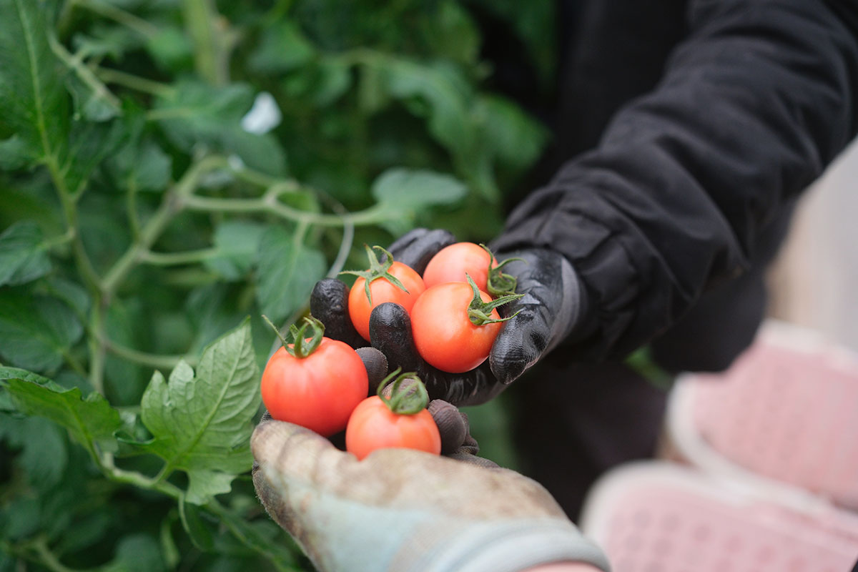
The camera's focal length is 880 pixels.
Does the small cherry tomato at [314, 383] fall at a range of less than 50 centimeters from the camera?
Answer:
Yes
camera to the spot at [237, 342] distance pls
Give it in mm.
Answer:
Close to 403 millimeters.
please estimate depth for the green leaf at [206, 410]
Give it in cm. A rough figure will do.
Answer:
Estimated at 40 centimeters.
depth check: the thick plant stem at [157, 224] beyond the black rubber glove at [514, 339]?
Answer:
Yes
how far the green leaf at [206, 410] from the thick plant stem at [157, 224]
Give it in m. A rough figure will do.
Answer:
My estimate is 0.20 meters.
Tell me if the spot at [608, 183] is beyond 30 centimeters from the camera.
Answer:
Yes
